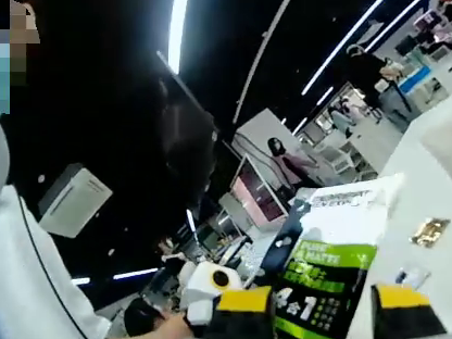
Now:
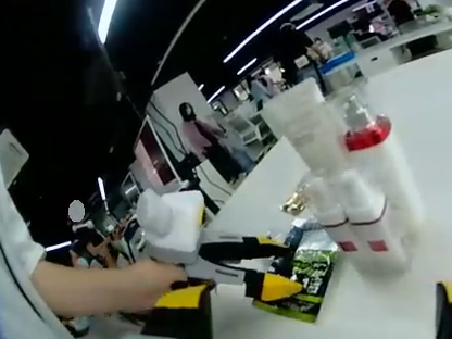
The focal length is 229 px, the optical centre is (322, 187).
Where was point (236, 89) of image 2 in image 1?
[318, 120]
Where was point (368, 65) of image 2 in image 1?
[447, 78]
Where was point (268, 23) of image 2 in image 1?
[337, 50]
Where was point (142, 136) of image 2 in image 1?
[241, 172]
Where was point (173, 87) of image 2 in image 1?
[257, 124]
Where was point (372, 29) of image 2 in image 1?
[437, 40]
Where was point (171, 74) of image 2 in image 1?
[252, 111]
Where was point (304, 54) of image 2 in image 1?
[382, 78]
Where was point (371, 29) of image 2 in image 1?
[436, 40]
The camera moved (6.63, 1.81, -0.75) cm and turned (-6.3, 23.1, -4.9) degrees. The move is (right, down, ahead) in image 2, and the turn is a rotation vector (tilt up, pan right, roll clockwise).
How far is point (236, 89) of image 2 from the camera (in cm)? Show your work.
In image 1: (318, 120)
Lens distortion: too large to triangulate
Depth ~ 457.2 cm
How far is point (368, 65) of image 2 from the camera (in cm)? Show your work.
In image 1: (447, 78)
Lens distortion: too large to triangulate
Depth ~ 208.8 cm
